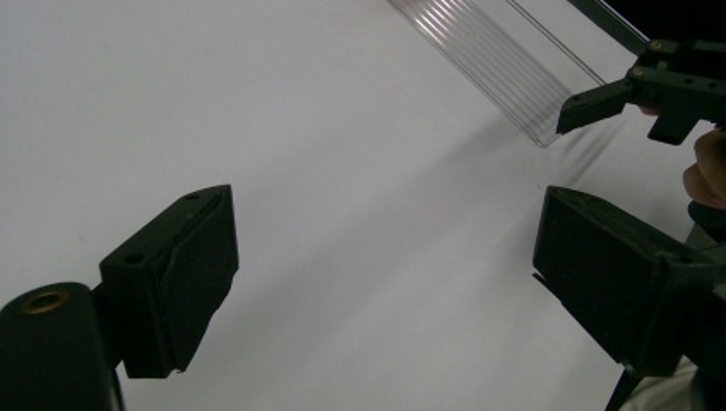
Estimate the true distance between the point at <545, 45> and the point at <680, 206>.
0.207 m.
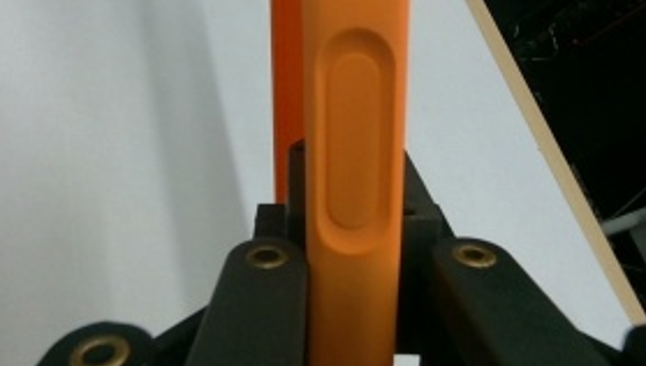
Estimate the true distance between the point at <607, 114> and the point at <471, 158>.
1.539 m.
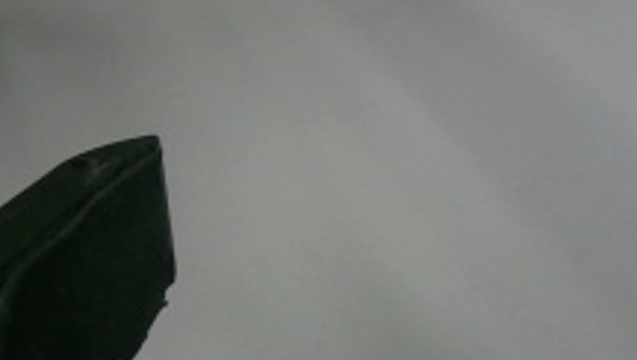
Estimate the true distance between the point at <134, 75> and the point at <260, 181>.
0.079 m.
